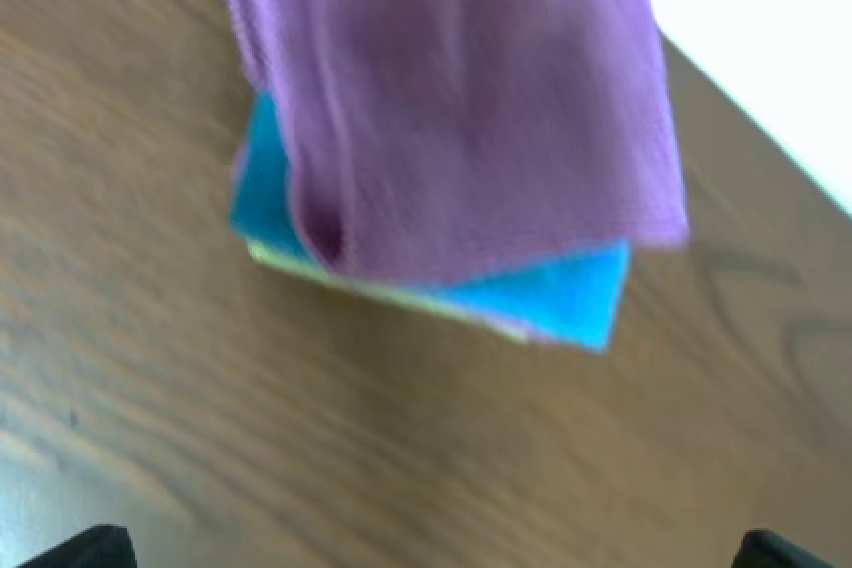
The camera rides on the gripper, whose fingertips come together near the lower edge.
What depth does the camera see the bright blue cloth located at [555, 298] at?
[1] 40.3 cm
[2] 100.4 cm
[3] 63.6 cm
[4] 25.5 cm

4

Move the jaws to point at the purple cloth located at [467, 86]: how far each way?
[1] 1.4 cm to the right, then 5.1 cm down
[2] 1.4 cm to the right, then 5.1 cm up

2

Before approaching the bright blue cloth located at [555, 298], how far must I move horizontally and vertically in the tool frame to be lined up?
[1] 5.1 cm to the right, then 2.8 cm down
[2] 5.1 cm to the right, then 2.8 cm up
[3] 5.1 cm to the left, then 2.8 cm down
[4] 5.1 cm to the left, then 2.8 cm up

1

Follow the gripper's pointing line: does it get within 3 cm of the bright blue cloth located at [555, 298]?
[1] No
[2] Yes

1

